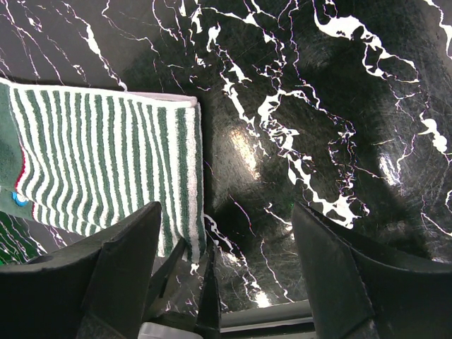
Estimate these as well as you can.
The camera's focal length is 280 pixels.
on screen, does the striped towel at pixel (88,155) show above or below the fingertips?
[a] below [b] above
[b]
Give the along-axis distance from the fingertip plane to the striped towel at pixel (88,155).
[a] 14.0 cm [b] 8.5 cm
[a]
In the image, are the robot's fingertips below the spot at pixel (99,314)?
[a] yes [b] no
[b]
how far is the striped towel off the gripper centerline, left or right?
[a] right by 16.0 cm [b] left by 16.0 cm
[b]
